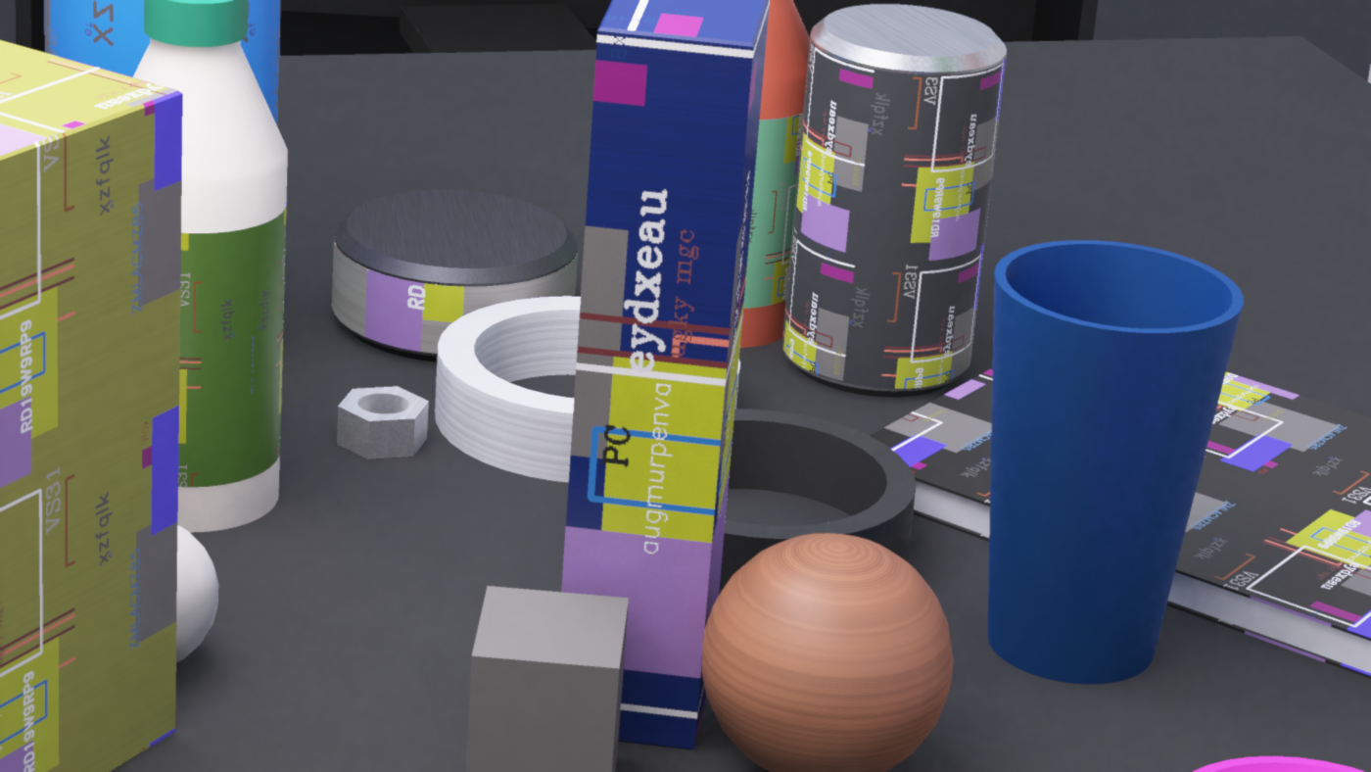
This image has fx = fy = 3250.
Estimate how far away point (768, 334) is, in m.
1.148
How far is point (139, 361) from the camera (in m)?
0.812
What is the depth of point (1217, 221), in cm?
130.2
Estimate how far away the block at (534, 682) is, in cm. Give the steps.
Physical size ≈ 3.8 cm
Edges: (471, 678), (621, 689)
Size in the image = √((621 - 471)² + (689 - 678)²) = 150 px
Depth = focal length · physical size / size in the image = 3250 · 3.8 / 150 = 82.3 cm
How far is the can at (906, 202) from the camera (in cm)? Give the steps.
Physical size ≈ 6.5 cm
Edges: (796, 190), (987, 211)
Size in the image = √((987 - 796)² + (211 - 190)²) = 192 px
Depth = focal length · physical size / size in the image = 3250 · 6.5 / 192 = 110.0 cm
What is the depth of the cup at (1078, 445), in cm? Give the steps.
Physical size ≈ 12.7 cm
Edges: (1023, 670), (1129, 244)
Size in the image = √((1129 - 1023)² + (670 - 244)²) = 439 px
Depth = focal length · physical size / size in the image = 3250 · 12.7 / 439 = 94.0 cm
